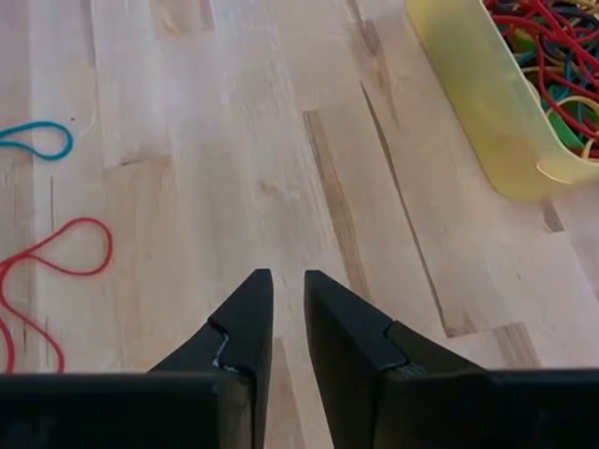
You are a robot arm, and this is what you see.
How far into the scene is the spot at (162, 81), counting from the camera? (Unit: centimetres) 26.8 cm
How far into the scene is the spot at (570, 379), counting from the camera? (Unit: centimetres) 3.9 cm
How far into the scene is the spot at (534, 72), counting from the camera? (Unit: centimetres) 25.7 cm
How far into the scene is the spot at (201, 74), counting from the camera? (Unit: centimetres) 27.1 cm
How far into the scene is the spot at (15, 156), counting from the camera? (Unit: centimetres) 24.4 cm
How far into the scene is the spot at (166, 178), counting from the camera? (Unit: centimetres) 24.6 cm
